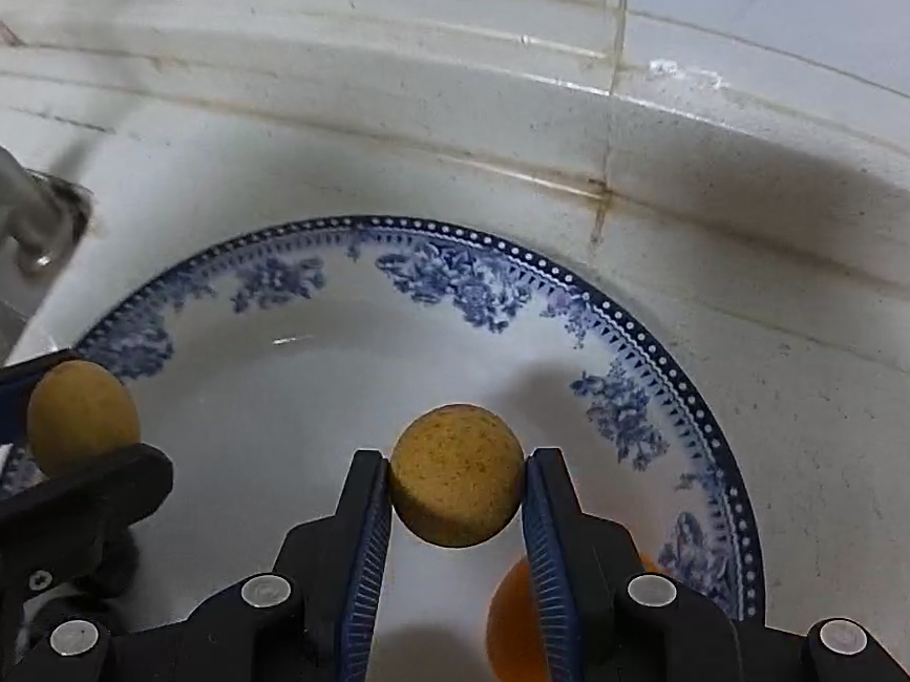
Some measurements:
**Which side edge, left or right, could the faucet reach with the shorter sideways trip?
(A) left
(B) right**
A

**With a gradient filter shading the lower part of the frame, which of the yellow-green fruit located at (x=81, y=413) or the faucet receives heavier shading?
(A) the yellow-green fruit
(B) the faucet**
A

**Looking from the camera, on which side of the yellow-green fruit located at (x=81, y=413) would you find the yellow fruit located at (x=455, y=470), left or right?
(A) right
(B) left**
A

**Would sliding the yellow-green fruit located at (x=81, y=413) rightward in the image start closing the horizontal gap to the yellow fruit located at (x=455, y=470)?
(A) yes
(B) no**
A

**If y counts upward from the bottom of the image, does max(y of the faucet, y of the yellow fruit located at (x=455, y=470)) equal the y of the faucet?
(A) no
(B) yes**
B

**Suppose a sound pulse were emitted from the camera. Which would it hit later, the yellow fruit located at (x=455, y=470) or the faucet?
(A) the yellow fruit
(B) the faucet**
B

